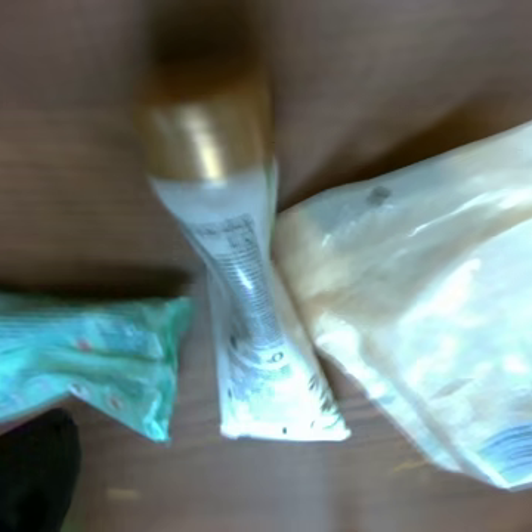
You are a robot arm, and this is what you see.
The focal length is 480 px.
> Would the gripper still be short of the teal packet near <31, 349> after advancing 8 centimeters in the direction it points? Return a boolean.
true
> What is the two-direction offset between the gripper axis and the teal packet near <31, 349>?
left by 13.9 centimeters / down by 6.3 centimeters
